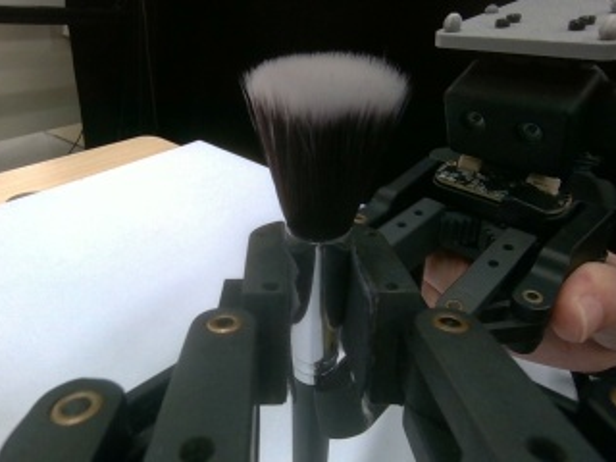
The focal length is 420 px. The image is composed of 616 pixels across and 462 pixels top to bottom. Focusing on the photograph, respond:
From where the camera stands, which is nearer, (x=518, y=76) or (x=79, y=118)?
(x=518, y=76)

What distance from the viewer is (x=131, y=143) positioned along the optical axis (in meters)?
0.607

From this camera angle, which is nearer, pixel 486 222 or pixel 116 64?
pixel 486 222

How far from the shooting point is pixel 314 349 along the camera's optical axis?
0.094 meters

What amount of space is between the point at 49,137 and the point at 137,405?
6.823ft

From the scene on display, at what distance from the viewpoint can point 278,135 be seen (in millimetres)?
75

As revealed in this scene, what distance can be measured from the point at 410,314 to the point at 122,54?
1.448 m

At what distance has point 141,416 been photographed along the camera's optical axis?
0.209 ft

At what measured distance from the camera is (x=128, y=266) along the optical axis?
337mm

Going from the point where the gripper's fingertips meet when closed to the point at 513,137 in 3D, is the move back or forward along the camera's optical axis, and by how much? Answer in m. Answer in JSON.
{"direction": "forward", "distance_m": 0.037}

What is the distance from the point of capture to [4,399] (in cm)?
22.0

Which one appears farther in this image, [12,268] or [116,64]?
[116,64]

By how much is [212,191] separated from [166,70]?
1037 mm

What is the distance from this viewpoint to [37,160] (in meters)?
1.722

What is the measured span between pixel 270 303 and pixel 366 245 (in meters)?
0.028

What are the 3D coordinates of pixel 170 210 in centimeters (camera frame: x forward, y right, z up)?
(42.8, -14.5, 2.1)

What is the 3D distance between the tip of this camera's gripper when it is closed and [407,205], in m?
0.079

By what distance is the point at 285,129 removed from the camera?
0.074m

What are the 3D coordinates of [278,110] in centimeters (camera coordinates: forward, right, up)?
(7.3, -0.5, 2.1)

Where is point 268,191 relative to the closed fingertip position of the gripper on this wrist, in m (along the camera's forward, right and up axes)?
(0.398, -0.049, 0.056)

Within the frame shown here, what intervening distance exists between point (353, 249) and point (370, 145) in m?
0.024

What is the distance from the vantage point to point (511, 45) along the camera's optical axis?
132 millimetres

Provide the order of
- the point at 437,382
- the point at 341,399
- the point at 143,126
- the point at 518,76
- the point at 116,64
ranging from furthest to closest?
the point at 143,126 > the point at 116,64 > the point at 518,76 > the point at 341,399 > the point at 437,382

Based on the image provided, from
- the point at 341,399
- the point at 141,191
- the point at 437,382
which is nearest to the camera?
the point at 437,382

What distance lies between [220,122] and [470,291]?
4.115 ft

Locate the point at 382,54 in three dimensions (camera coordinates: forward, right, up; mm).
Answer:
(929, 160, 386)

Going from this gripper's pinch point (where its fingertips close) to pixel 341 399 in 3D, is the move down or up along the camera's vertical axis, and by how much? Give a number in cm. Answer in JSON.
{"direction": "down", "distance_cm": 2.9}
